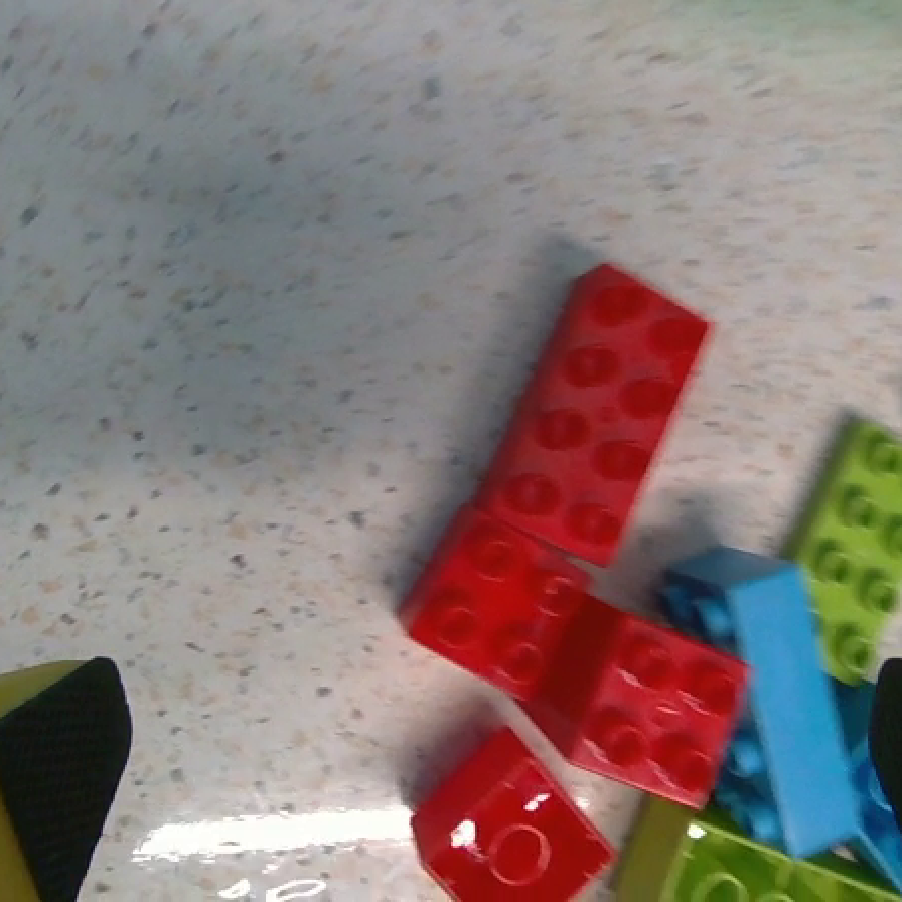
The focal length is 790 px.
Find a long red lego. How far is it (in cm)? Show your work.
Pixel: (594, 409)
Opposite edges: (540, 538), (648, 286)
Apparent size = sqrt((648 - 540)^2 + (538 - 286)^2) = 274 px
Actual size: about 6.2 cm
Depth = focal length * actual size / apparent size = 790 * 6.2 / 274 = 17.9 cm
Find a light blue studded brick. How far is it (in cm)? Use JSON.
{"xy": [741, 600], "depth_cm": 17.1}
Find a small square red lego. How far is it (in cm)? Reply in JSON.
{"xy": [500, 832], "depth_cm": 16.5}
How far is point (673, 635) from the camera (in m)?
0.160
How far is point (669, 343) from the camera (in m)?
0.181
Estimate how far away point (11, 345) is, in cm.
16.5
